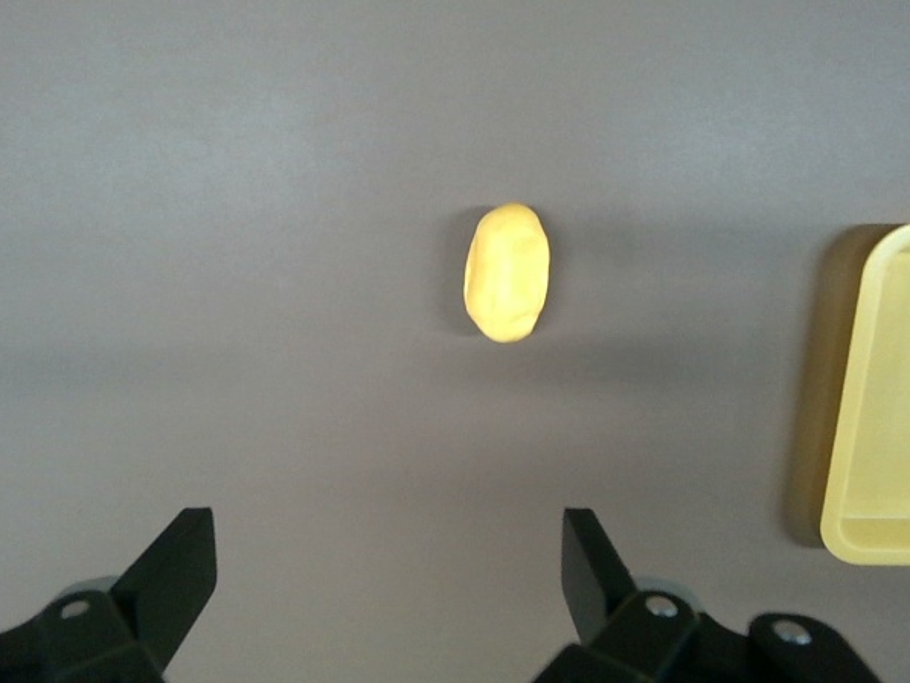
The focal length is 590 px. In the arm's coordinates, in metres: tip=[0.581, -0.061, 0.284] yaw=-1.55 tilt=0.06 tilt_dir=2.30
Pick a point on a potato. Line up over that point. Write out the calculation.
Potato: at (505, 279)
Where the gripper would land: (430, 358)
Gap right in the picture ≈ 0.051 m
Gap up in the picture ≈ 0.062 m
Picture right, in the arm's axes = (cos(yaw), sin(yaw)) = (cos(-1.55), sin(-1.55)) = (0.021, -1.000)
Picture up, in the arm's axes = (-sin(yaw), cos(yaw)) = (1.000, 0.021)
Move = gap right × picture right + gap up × picture up = 0.051 × (0.021, -1.000) + 0.062 × (1.000, 0.021) = (0.063, -0.050) m
Target = tip + move = (0.581, -0.061) + (0.063, -0.050) = (0.644, -0.111) m
Distance to move = √(0.063² + (-0.050)²) = 0.080 m
Lined up already (within 0.02 m)? 0.080 ≥ 0.02, so no
